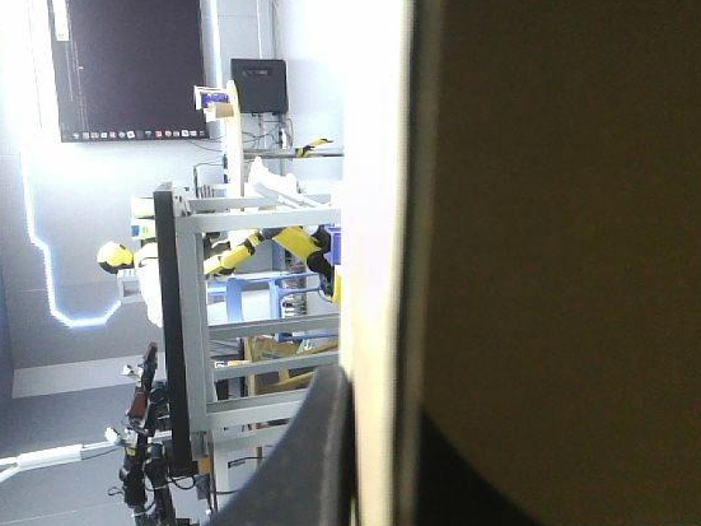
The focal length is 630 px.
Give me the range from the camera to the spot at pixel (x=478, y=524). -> ~7 cm
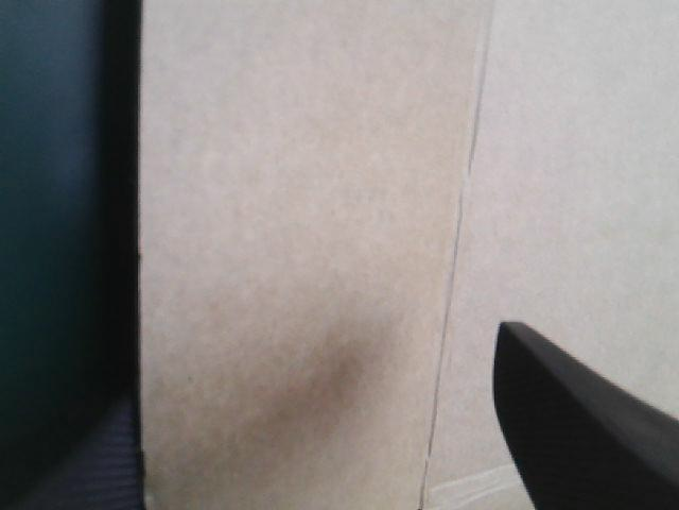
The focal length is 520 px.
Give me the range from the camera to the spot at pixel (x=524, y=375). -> ~10 cm
